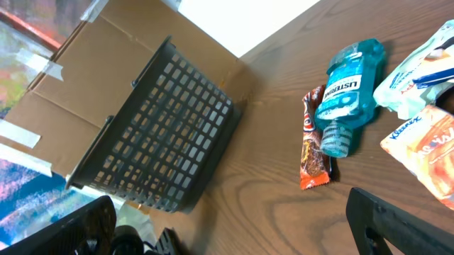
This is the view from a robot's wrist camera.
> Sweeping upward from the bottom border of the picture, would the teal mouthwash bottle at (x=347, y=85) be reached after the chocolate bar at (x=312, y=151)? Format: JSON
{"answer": "yes"}
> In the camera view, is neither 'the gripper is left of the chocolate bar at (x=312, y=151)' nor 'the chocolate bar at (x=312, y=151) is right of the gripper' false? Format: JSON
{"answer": "yes"}
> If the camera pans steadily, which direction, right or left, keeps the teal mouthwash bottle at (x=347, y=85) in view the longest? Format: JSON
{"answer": "right"}
